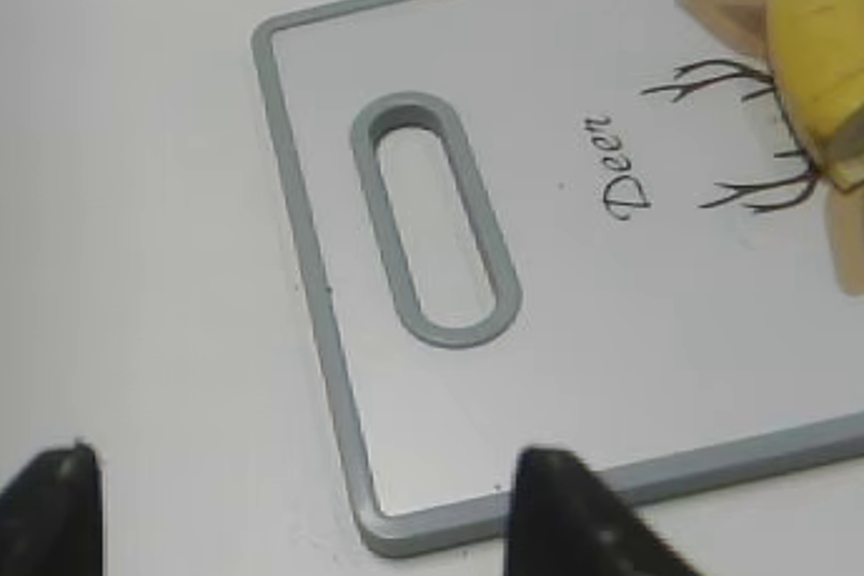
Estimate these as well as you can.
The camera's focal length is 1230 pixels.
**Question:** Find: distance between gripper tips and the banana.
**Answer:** 32.1 centimetres

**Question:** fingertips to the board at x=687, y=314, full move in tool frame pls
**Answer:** Right by 11.9 centimetres, down by 8.6 centimetres, forward by 23.7 centimetres

